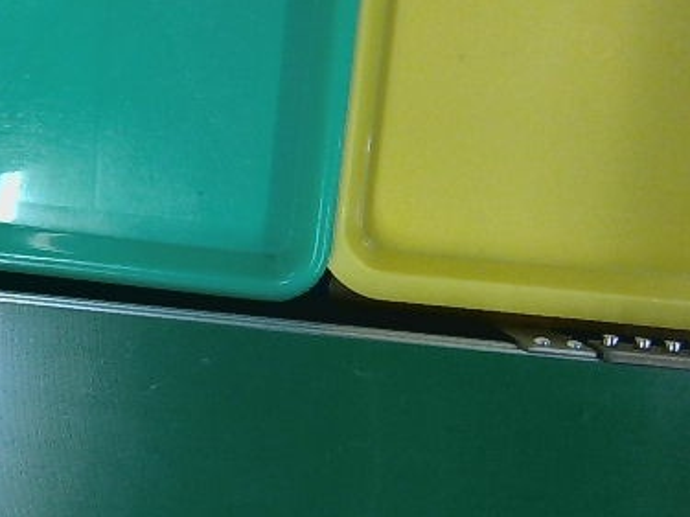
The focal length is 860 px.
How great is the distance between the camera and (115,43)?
435 millimetres

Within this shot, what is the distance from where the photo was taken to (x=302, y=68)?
44.0 centimetres

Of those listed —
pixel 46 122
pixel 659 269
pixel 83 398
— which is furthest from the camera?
pixel 659 269

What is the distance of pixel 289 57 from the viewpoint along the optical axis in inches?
17.31

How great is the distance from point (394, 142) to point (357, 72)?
47 mm

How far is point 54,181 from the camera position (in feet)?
1.446

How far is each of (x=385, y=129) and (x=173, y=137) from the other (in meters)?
0.109

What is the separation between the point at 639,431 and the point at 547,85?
17.6cm

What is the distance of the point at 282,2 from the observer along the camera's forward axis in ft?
1.433

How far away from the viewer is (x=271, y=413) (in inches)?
15.54

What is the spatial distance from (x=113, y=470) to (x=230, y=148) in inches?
6.80

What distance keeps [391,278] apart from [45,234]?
7.17 inches

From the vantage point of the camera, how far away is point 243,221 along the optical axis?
0.446m

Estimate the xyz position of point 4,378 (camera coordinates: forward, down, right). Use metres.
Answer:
(0.387, 0.056, -0.160)

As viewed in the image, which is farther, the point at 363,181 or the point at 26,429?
the point at 363,181

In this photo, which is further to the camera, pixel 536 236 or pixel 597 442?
pixel 536 236

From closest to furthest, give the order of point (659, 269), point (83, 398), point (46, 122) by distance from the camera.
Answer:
point (83, 398) < point (46, 122) < point (659, 269)

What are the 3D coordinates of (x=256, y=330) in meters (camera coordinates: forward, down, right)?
(0.390, 0.033, -0.040)

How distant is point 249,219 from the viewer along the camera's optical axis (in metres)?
0.447

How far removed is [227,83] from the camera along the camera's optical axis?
1.442ft

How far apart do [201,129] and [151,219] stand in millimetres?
54

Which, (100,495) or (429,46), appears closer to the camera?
(100,495)

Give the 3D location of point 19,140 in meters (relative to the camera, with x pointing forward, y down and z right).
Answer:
(0.438, -0.062, -0.170)
